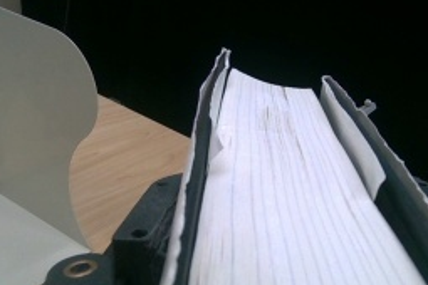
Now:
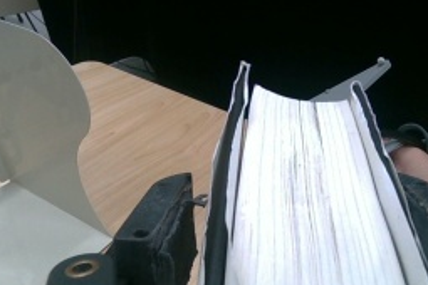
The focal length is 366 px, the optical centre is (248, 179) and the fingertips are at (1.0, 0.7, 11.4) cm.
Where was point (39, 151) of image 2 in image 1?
[28, 152]
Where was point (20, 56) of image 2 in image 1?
[35, 52]
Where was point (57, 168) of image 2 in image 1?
[44, 173]
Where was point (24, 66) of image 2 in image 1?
[36, 62]
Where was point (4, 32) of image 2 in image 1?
[23, 28]
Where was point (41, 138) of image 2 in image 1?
[34, 138]
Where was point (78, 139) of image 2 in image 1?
[75, 143]
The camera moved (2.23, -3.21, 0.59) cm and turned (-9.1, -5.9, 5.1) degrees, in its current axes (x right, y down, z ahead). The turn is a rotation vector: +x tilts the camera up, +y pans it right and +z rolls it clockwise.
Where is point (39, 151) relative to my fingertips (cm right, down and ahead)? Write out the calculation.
Match in image 1: (28, 152)
Lens distortion: small
Without the rotation = (28, 152) rotated by (9.1, 5.9, -5.1) degrees = (69, 113)
Parallax in y = 113 - 151 = -38 px
Pixels from centre = 113 - 179 = -66 px
Depth = (focal length * move down - pixels from centre * move ahead) / parallax = (366 * (-3.21) - (-66) * 0.59) / (-38) = (-1174.86 - (-38.94)) / (-38) = -1135.92 / (-38) = 29.9 cm
Right of the camera ≈ -17.3 cm
Down from the camera ≈ -2.3 cm
Offset = (right, down, depth) - fingertips = (-17.3, -2.3, 29.9) - (1.0, 0.7, 11.4) = (-18.3, -3.0, 18.5) cm
Between the fingers? no
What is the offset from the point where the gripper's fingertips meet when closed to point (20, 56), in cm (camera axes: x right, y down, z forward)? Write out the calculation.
Match in image 1: (35, 52)
Lens distortion: small
Without the rotation = (35, 52) rotated by (9.1, 5.9, -5.1) degrees = (58, 11)
Parallax in y = 11 - 56 = -45 px
Pixels from centre = 11 - 179 = -168 px
Depth = (focal length * move down - pixels from centre * move ahead) / parallax = (366 * (-3.21) - (-168) * 0.59) / (-45) = (-1174.86 - (-99.12)) / (-45) = -1075.74 / (-45) = 23.9 cm
Right of the camera ≈ -15.1 cm
Down from the camera ≈ -8.2 cm
Offset = (right, down, depth) - fingertips = (-15.1, -8.2, 23.9) - (1.0, 0.7, 11.4) = (-16.1, -8.9, 12.5) cm
Between the fingers? no
